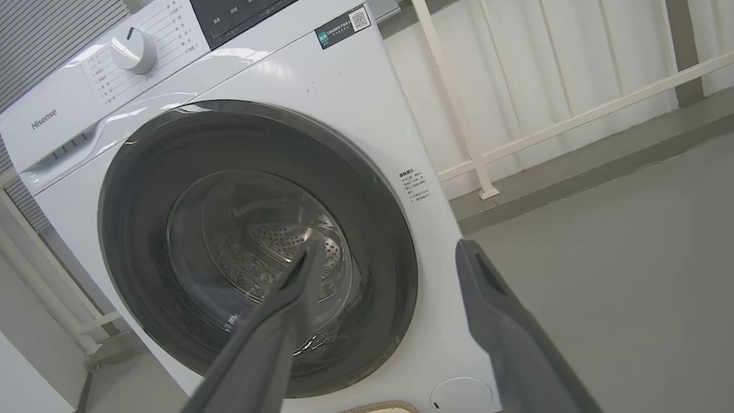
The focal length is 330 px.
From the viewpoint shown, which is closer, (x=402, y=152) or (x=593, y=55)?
(x=402, y=152)

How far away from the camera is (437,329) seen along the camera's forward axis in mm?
506

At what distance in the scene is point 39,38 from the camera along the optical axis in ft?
3.88

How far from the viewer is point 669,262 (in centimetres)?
70.0

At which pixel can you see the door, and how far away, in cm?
[257,248], 55.9 cm

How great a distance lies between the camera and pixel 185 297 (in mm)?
531

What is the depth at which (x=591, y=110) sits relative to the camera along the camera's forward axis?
1120mm

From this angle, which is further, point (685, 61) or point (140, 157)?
point (685, 61)

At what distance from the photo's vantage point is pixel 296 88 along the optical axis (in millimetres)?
405

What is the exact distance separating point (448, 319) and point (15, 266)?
174.4cm

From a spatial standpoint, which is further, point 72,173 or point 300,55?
point 72,173

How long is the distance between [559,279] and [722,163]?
2.173 feet

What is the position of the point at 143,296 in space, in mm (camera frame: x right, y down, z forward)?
(-339, 137, 511)

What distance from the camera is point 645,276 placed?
0.70 m

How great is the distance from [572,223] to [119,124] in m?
1.14

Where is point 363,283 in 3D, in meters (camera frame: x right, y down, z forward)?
(-0.005, 0.109, 0.468)

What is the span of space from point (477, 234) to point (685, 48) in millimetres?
947

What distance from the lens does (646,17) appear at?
1.02 m
